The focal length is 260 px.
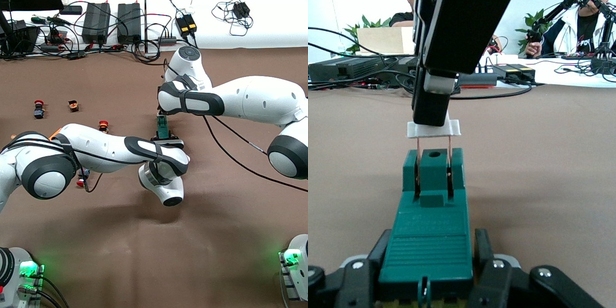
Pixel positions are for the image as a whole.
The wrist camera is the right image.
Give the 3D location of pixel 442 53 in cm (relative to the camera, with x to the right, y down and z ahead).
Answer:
(-1.1, -5.6, 14.2)

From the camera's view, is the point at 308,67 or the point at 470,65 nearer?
the point at 470,65

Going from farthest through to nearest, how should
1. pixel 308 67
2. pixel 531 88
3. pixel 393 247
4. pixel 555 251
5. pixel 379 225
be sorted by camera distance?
pixel 308 67
pixel 531 88
pixel 379 225
pixel 555 251
pixel 393 247

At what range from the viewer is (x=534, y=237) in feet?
0.575

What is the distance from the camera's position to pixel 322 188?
9.17 inches

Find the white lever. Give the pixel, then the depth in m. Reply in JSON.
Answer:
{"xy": [434, 129], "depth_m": 0.182}

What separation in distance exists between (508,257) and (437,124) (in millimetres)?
99

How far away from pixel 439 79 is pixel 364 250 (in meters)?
0.122

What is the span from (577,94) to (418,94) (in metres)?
0.455

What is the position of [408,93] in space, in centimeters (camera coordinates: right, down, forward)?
(-11.8, -13.2, 55.8)

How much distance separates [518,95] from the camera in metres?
0.533

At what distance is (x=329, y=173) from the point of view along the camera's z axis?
256mm

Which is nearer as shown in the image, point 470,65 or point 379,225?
point 470,65

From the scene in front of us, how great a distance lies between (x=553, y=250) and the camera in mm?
165

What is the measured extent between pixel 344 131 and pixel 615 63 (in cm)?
79.5

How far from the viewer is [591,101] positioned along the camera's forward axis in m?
0.481

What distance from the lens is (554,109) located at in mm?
443

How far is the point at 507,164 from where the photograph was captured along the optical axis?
26.9 cm
